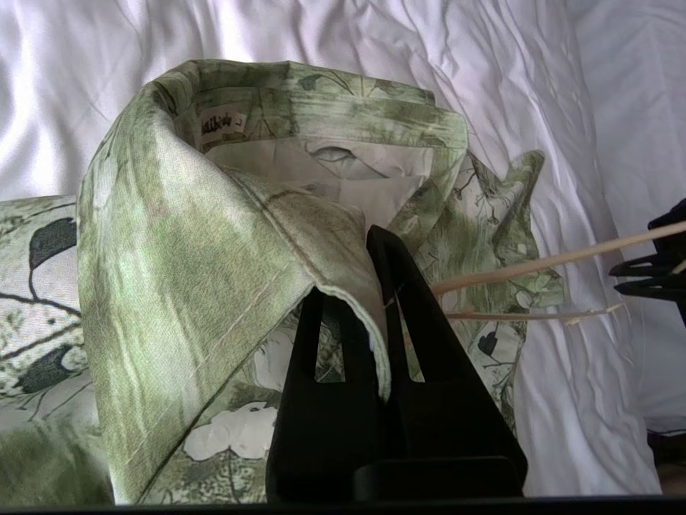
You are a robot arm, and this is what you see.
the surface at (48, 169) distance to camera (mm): 229
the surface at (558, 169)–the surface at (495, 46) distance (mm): 160
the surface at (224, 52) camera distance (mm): 305
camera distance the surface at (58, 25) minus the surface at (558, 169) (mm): -318
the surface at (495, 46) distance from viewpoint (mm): 506
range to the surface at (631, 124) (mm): 1045
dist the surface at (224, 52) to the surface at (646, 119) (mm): 1032
